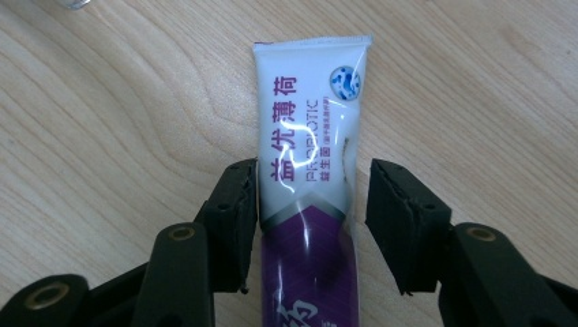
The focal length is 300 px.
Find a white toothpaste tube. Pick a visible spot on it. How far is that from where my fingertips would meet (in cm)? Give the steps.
Where the fingertips would meet: at (311, 186), depth ≈ 11.2 cm
White toothpaste tube: at (310, 70), depth ≈ 10.8 cm
Ahead = object depth − fingertip depth = 10.8 − 11.2 = -0.4 cm
Right of the fingertips ≈ -0.1 cm
Down from the fingertips ≈ -4.2 cm
Total distance = √(ahead² + right² + down²) = √((-0.4)² + (-0.1)² + (-4.2)²) = 4.2 cm
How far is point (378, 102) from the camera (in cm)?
12.3
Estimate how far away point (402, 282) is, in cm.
7.5
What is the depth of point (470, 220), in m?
0.12
